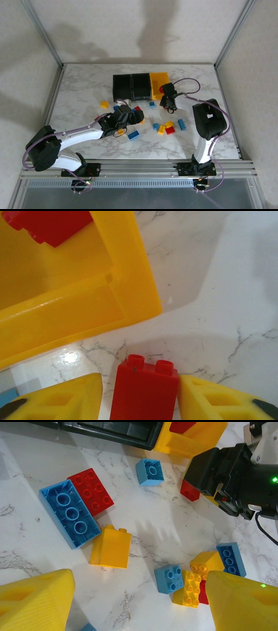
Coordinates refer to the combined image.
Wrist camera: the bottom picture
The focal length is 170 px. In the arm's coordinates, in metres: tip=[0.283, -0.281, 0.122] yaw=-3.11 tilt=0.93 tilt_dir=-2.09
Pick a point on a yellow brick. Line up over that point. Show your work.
Yellow brick: at (110, 549)
Where the gripper would land: (82, 572)
Error right in the image ~ 0.017 m
Error up in the image ~ 0.024 m
Image right, in the arm's axes = (cos(yaw), sin(yaw)) = (cos(-3.11), sin(-3.11)) = (-1.000, -0.032)
Image up, in the arm's axes = (-sin(yaw), cos(yaw)) = (0.032, -1.000)
Move = error right * image right + error up * image up = 0.017 * (-1.000, -0.032) + 0.024 * (0.032, -1.000) = (-0.016, -0.025) m
New position = tip + move = (0.283, -0.281) + (-0.016, -0.025) = (0.267, -0.306) m
Distance to move = sqrt((-0.016)**2 + (-0.025)**2) = 0.030 m
Lined up before moving (within 0.02 m)? 0.030 >= 0.02, so no
